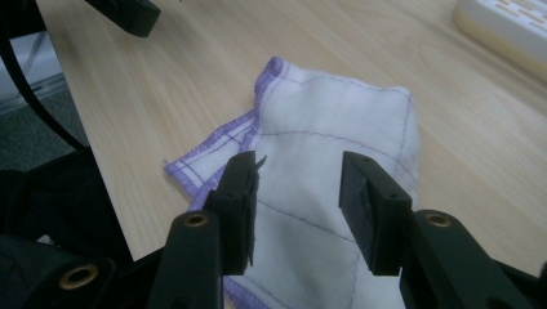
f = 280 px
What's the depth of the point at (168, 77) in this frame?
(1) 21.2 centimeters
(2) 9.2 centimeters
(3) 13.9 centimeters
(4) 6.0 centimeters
1
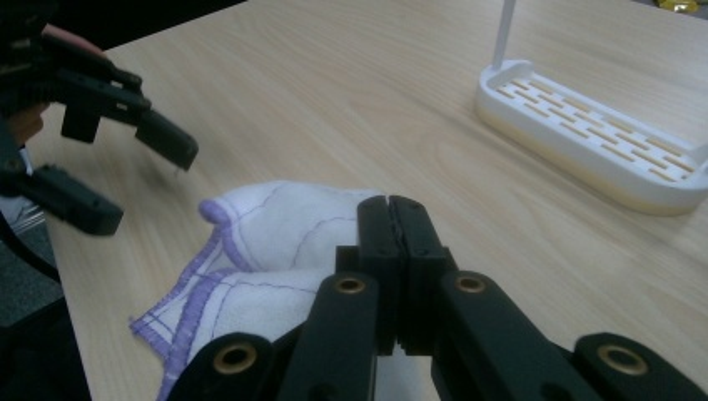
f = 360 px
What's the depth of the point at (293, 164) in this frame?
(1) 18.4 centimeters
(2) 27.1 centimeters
2
